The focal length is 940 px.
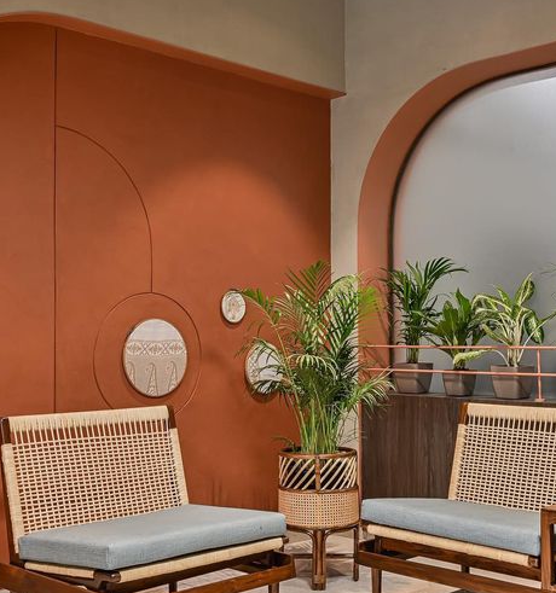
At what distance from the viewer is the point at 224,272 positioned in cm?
544

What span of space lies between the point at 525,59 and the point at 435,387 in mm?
2023

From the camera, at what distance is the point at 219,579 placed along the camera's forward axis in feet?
15.8

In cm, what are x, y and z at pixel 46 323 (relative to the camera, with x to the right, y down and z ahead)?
(-113, 13, 464)

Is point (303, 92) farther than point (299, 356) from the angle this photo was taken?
Yes

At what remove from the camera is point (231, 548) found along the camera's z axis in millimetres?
3704

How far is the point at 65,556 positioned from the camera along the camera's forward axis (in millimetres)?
3493

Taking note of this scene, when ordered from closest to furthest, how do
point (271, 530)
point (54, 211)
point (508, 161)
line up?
point (271, 530)
point (54, 211)
point (508, 161)

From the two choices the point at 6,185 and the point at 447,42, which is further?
the point at 447,42

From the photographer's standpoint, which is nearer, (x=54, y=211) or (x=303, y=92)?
(x=54, y=211)

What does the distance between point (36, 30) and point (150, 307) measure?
5.01 feet

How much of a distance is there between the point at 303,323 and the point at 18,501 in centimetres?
193

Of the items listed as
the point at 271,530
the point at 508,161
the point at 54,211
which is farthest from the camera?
the point at 508,161

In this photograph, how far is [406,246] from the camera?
20.1 feet

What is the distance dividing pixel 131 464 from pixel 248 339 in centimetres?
145

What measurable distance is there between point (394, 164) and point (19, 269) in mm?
2606

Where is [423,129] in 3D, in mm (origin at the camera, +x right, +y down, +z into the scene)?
(944, -1081, 6048)

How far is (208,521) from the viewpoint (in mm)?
3723

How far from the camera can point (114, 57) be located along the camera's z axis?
16.3ft

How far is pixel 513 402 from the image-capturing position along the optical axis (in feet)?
16.3

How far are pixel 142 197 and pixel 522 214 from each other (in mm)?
2277

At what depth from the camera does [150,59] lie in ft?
16.8

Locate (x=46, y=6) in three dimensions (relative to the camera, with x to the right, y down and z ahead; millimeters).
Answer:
(-1100, -1379, 4453)
